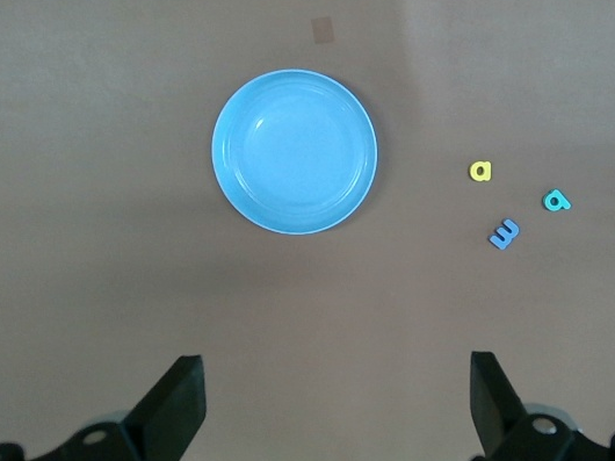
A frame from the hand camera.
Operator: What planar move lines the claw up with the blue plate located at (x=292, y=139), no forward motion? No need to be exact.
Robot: Left: 3 in, up: 4 in.
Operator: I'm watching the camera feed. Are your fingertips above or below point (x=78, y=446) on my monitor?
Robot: Above.
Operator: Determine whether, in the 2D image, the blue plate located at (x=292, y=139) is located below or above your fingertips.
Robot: Above.
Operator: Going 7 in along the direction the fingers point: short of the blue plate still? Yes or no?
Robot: Yes.
